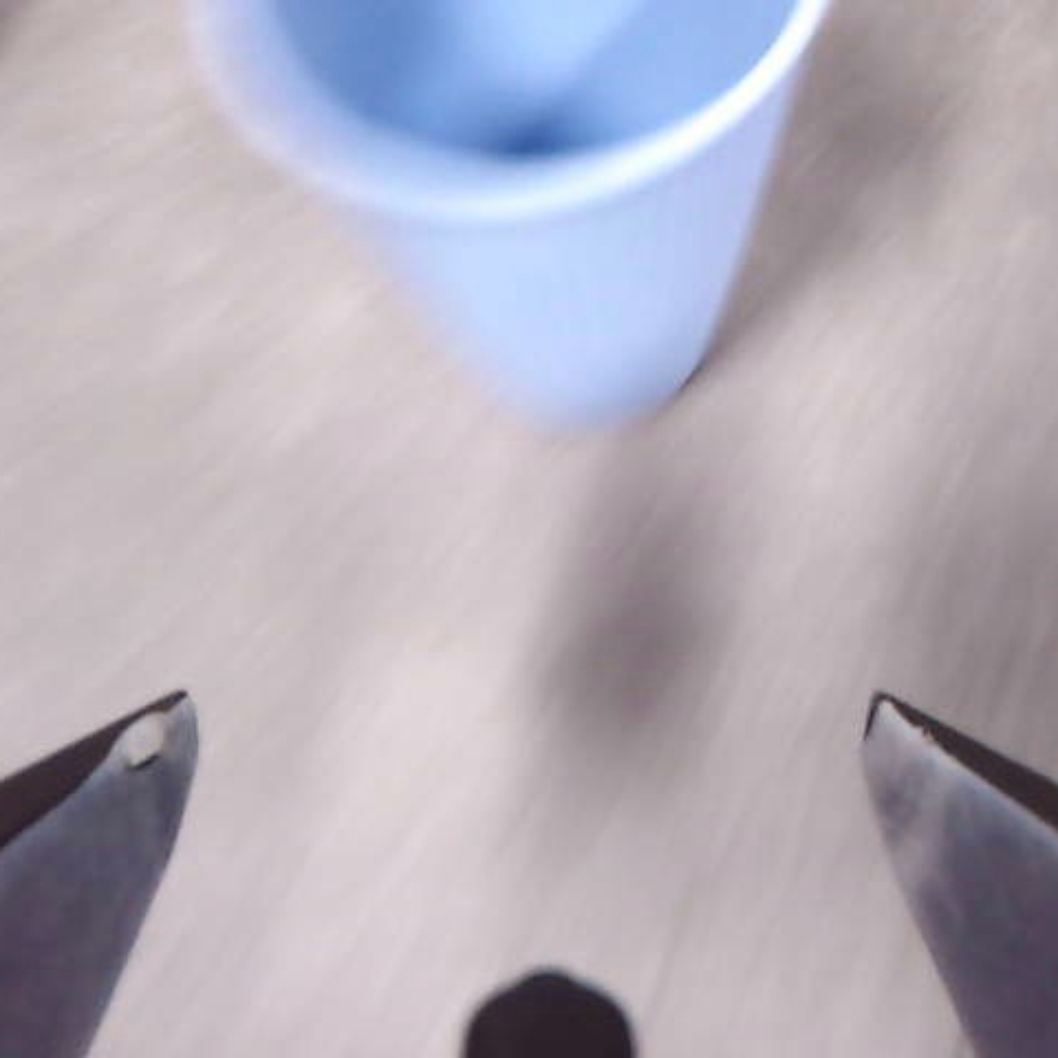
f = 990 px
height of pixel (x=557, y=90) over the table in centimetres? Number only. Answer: 3.2
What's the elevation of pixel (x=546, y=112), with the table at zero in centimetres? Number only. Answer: 2.7
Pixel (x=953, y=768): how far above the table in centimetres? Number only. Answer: 11.2
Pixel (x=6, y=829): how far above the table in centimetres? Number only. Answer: 13.9
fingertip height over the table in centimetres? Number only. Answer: 8.0
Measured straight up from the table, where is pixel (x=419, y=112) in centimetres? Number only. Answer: 5.6
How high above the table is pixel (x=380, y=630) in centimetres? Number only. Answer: 0.0
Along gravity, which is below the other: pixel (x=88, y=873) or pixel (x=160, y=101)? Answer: pixel (x=160, y=101)
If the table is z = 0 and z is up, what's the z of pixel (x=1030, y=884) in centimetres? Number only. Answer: 12.3
